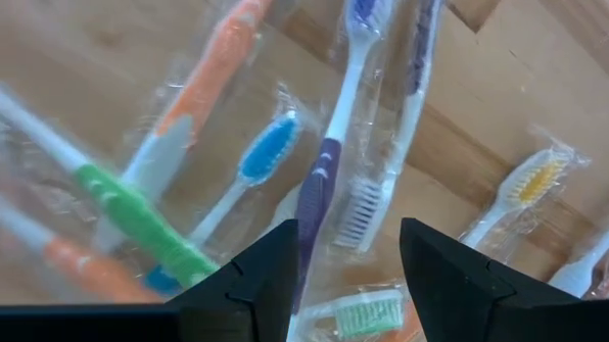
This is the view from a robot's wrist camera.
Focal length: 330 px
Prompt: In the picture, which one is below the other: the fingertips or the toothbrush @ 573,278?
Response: The toothbrush @ 573,278.

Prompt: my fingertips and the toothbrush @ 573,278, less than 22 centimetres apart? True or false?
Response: True.

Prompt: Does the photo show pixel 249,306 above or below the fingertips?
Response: Below.

